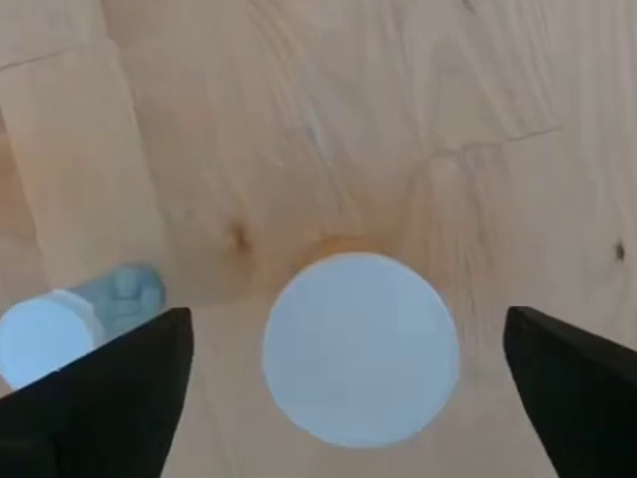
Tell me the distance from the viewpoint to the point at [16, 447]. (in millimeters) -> Approx. 50 mm
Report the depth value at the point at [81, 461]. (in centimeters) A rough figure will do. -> Approx. 6 cm
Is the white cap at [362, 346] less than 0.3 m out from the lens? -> Yes
